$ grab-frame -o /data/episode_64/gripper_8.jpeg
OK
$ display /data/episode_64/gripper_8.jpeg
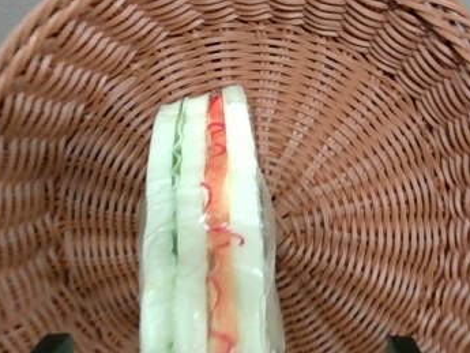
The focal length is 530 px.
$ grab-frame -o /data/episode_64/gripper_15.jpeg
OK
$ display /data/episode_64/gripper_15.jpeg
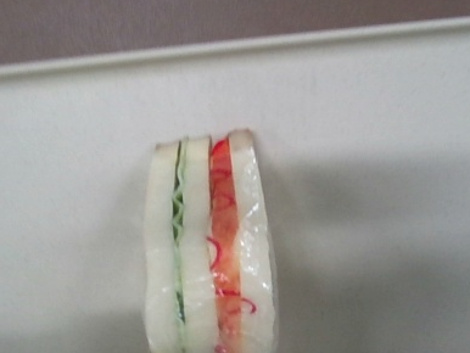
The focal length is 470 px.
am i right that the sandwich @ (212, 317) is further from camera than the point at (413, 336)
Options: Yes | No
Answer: No
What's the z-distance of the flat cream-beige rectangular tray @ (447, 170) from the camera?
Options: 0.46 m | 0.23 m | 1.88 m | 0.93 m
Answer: 0.23 m
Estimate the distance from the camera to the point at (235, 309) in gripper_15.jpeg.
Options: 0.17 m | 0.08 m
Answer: 0.17 m
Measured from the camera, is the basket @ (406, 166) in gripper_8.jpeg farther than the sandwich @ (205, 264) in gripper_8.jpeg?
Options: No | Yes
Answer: Yes
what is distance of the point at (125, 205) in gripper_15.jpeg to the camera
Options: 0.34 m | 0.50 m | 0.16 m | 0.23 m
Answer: 0.23 m
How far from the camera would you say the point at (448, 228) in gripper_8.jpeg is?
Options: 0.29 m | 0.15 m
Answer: 0.29 m
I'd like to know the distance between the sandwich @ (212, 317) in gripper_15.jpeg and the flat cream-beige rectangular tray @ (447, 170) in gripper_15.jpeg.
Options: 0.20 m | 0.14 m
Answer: 0.14 m
